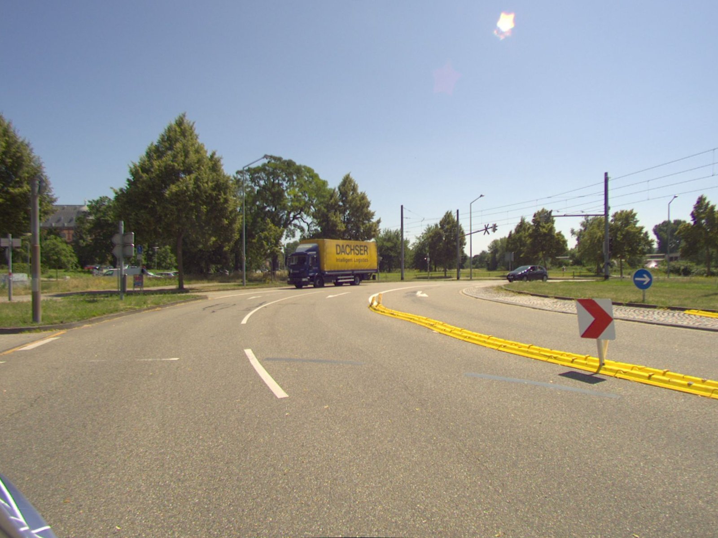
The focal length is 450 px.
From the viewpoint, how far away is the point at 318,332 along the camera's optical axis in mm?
8955

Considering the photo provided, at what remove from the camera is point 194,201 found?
29.5 meters

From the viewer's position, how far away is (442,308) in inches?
510

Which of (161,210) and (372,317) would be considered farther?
(161,210)

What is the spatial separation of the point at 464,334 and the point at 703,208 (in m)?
63.5

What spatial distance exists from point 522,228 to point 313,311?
61.8 metres

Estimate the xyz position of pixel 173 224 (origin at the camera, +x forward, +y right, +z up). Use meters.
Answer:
(32.10, -13.27, 3.10)

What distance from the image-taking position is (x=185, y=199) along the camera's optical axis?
28549mm

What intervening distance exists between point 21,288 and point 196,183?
43.0 ft

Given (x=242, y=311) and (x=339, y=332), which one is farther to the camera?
(x=242, y=311)

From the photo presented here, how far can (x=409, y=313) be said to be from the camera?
11.8 m

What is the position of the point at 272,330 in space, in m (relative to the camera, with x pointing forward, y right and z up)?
(9.48, -1.83, -1.27)

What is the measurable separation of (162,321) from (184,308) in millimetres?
4613

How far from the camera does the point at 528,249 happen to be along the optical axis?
66989 mm

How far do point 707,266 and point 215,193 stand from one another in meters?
72.7

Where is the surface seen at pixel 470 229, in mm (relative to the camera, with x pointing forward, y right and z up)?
(65579, 16313, 5580)

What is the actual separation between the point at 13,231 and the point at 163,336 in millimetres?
27302

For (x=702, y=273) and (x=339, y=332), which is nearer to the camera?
(x=339, y=332)

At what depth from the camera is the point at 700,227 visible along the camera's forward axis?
56.1 m

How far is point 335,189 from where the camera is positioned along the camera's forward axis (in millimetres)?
47583

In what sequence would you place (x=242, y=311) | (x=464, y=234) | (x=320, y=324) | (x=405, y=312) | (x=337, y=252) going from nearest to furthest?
(x=320, y=324), (x=405, y=312), (x=242, y=311), (x=337, y=252), (x=464, y=234)

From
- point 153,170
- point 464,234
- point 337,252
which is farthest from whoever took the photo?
point 464,234

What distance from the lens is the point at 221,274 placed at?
171 ft
